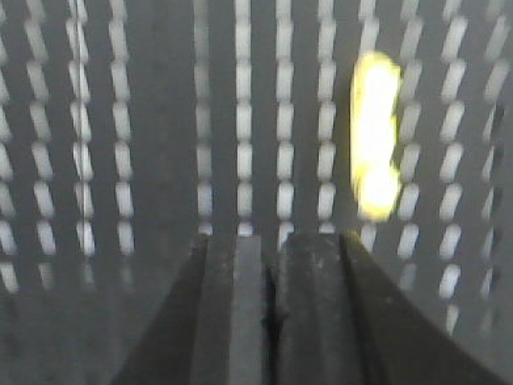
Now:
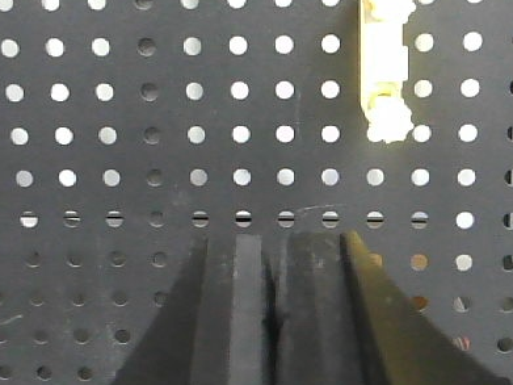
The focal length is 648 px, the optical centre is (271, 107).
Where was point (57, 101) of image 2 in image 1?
[78, 158]
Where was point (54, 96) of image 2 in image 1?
[75, 153]
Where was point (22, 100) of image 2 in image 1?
[46, 157]
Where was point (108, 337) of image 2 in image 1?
hidden
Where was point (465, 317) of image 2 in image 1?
hidden
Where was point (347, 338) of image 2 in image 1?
on the gripper
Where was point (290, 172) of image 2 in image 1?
hidden
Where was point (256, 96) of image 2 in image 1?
[259, 158]
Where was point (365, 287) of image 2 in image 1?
on the gripper
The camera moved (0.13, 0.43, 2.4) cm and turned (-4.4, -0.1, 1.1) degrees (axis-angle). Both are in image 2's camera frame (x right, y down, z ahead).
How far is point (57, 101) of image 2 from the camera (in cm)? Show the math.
In image 1: (78, 158)
Lens distortion: small
Corrected for the turn = (78, 158) rotated by (4.4, 0.1, -1.1) degrees = (80, 112)
Shift in x = 80 - 57 = 23 px
Pixels from centre = 80 - 271 = -191 px
Depth = (focal length · move right - pixels from centre · move ahead) / shift = (648 · 0.13 - (-191) · 2.4) / 23 = (84.24 - (-458.4)) / 23 = 542.64 / 23 = 23.6 cm
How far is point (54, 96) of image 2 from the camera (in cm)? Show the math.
In image 1: (75, 153)
Lens distortion: small
Corrected for the turn = (75, 153) rotated by (4.4, 0.1, -1.1) degrees = (77, 107)
Shift in x = 77 - 54 = 23 px
Pixels from centre = 77 - 271 = -194 px
Depth = (focal length · move right - pixels from centre · move ahead) / shift = (648 · 0.13 - (-194) · 2.4) / 23 = (84.24 - (-465.6)) / 23 = 549.84 / 23 = 23.9 cm
